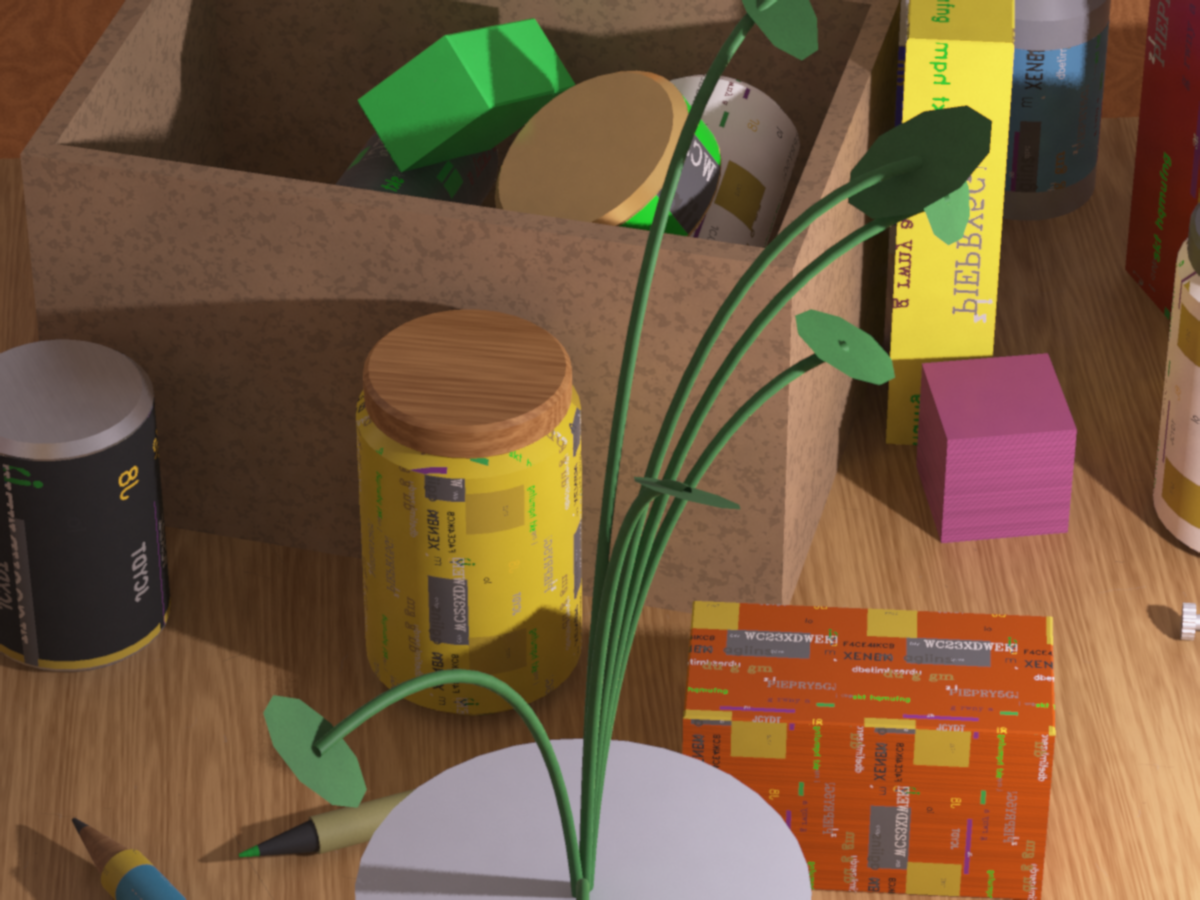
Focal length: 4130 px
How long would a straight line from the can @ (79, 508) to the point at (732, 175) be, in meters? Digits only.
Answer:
0.29
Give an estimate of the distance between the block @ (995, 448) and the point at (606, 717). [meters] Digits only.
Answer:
0.40
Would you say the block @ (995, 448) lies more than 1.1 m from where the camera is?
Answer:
yes
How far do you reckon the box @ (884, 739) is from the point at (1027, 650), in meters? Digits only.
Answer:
0.07
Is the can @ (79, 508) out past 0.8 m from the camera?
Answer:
yes
